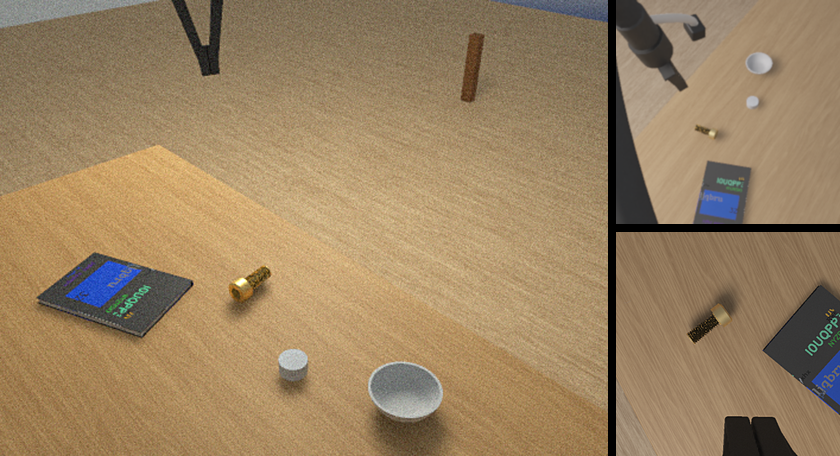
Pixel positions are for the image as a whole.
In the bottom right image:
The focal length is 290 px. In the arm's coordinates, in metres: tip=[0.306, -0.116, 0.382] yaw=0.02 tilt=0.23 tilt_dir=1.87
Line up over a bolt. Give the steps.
Bolt: pixel (711, 323)
Where the gripper would land: (726, 351)
Offset right in the picture ≈ -0.023 m
Offset up in the picture ≈ 0.041 m
Picture right, in the arm's axes = (cos(yaw), sin(yaw)) = (cos(0.02), sin(0.02)) = (1.000, 0.020)
Picture up, in the arm's axes = (-sin(yaw), cos(yaw)) = (-0.020, 1.000)
Move = offset right * picture right + offset up * picture up = -0.023 * (1.000, 0.020) + 0.041 * (-0.020, 1.000) = (-0.024, 0.041) m
Goal = tip + move = (0.306, -0.116) + (-0.024, 0.041) = (0.282, -0.075) m
Length of the move = sqrt((-0.024)^2 + 0.041^2) = 0.048 m
Lined up to begin with (within 0.02 m)? 0.048 >= 0.02, so no
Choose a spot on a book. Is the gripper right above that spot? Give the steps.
Book: pixel (837, 357)
Where the gripper would land: (726, 351)
Offset right in the picture ≈ 0.153 m
Offset up in the picture ≈ -0.001 m
Picture right, in the arm's axes = (cos(yaw), sin(yaw)) = (cos(0.02), sin(0.02)) = (1.000, 0.020)
Picture up, in the arm's axes = (-sin(yaw), cos(yaw)) = (-0.020, 1.000)
Move = offset right * picture right + offset up * picture up = 0.153 * (1.000, 0.020) + (-0.001) * (-0.020, 1.000) = (0.153, 0.002) m
Goal = tip + move = (0.306, -0.116) + (0.153, 0.002) = (0.459, -0.114) m
Length of the move = sqrt(0.153^2 + 0.002^2) = 0.153 m
Lined up (within 0.02 m)? 0.153 >= 0.02, so no
